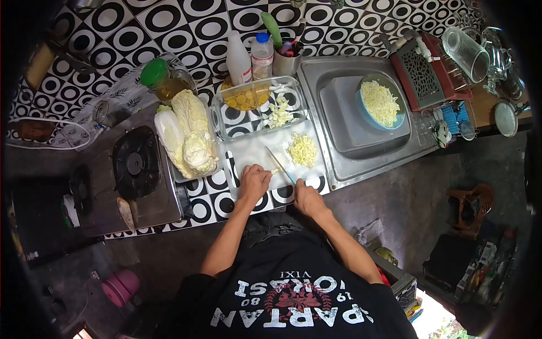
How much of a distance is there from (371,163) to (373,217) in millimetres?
1141

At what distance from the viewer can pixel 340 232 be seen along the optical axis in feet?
1.25

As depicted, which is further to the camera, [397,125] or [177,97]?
[397,125]

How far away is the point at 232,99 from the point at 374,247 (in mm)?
1744

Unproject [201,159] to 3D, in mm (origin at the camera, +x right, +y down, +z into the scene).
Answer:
(-167, -26, 388)

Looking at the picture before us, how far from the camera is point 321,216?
0.41 m

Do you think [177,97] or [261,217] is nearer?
[177,97]

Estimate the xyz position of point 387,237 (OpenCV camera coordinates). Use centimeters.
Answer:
(120.4, 69.7, 141.4)

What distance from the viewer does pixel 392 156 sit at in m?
0.59

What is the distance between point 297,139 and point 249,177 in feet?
0.66

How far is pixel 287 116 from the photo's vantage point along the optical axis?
0.55 m

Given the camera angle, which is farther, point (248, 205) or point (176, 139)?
point (248, 205)

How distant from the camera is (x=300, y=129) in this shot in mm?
570

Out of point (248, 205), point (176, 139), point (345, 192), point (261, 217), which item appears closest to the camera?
point (176, 139)

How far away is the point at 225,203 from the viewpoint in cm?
56.3

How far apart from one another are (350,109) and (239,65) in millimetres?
400

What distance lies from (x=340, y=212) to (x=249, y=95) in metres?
1.25

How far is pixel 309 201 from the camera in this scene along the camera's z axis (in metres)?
0.44

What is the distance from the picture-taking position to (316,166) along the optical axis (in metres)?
0.57

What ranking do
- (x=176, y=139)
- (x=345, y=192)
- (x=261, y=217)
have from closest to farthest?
(x=176, y=139)
(x=261, y=217)
(x=345, y=192)

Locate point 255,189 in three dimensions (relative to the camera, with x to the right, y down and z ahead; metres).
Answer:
(-0.045, 0.053, 0.483)

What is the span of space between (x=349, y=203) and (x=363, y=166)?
3.155 feet

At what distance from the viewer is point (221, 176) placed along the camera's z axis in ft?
1.84
